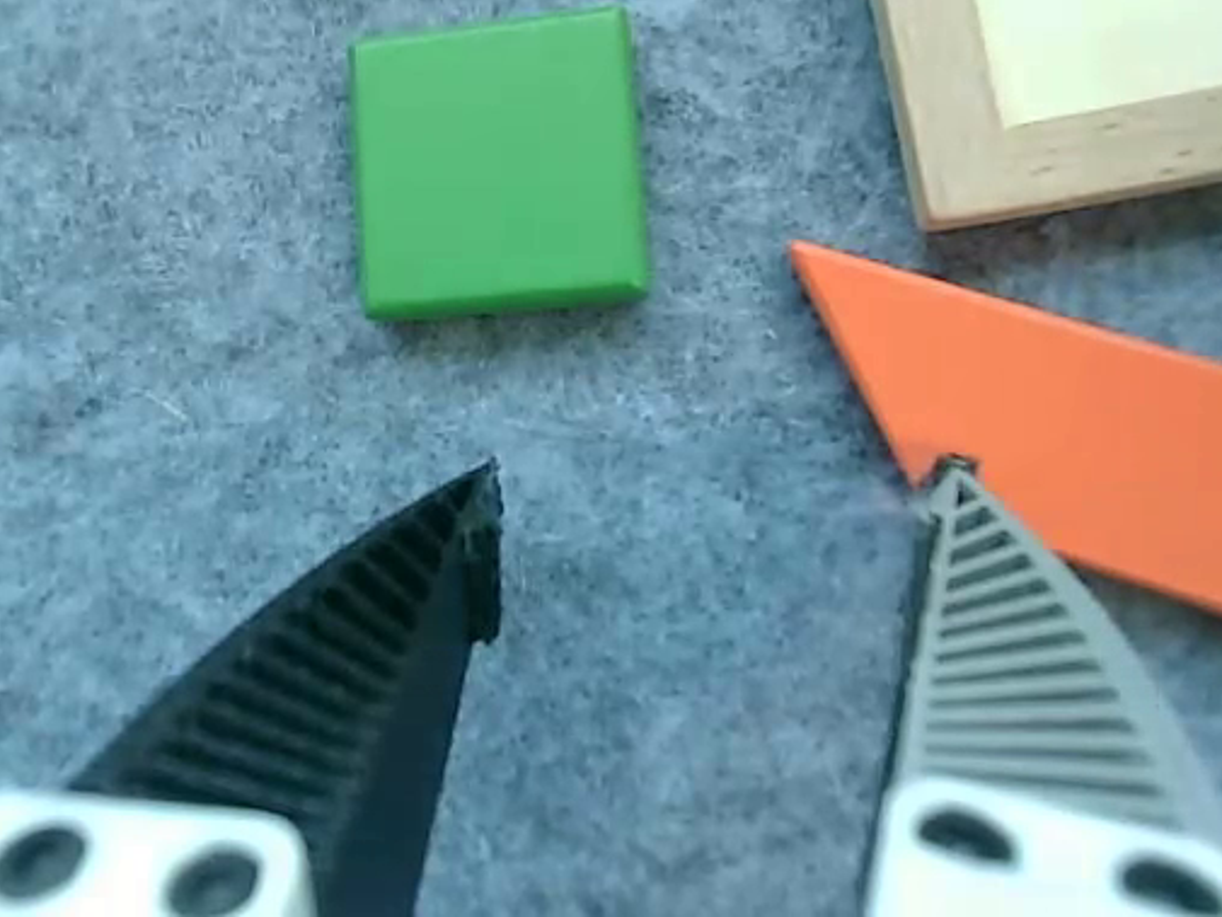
**Express, in the camera's frame, the shift needed to bring the green square located at x=497, y=163 to the location of the orange parallelogram located at x=1073, y=436: left/right, up/down, forward/back.**
Right by 0.062 m / down by 0.031 m / back by 0.012 m

**Is the green square too wide to fit in the gripper, which opens to 0.05 m? Return a boolean.**
False

